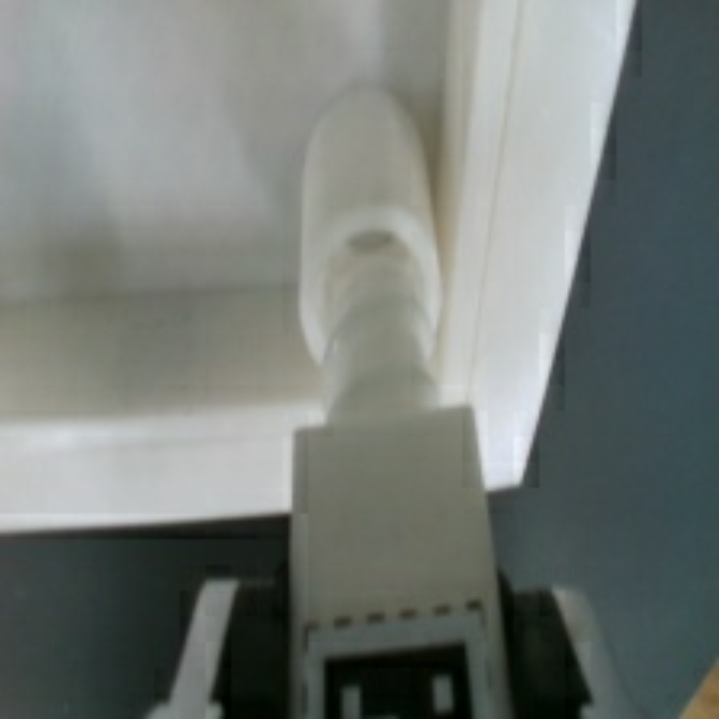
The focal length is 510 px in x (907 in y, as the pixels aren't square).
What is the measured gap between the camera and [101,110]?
4.84 inches

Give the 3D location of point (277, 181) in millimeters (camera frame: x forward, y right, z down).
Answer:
(135, -23, -26)

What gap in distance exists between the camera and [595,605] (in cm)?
24.8

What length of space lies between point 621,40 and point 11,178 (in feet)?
0.47

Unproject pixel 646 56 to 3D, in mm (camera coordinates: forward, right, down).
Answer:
(129, 71, -42)

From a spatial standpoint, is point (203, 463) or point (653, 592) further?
point (653, 592)

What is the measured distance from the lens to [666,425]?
0.19 m

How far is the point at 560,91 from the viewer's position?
99 mm

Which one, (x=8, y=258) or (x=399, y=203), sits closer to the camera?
(x=399, y=203)

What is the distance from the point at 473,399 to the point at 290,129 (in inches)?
2.46

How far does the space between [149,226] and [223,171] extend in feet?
0.08

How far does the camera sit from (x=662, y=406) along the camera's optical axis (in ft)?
0.61

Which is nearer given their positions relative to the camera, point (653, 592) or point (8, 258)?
point (8, 258)

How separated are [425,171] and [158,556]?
0.15 m

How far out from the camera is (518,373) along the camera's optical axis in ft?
0.44

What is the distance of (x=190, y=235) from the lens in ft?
0.46

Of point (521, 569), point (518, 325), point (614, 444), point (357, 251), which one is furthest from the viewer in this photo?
point (521, 569)

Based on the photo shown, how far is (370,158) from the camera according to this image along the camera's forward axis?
11.5 centimetres

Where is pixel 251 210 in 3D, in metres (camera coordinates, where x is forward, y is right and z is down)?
(0.138, -0.031, -0.022)

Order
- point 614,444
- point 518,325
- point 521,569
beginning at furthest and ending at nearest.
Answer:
point 521,569, point 614,444, point 518,325

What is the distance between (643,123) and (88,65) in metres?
0.14

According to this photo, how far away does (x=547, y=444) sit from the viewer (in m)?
0.19

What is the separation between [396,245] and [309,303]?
0.061 ft
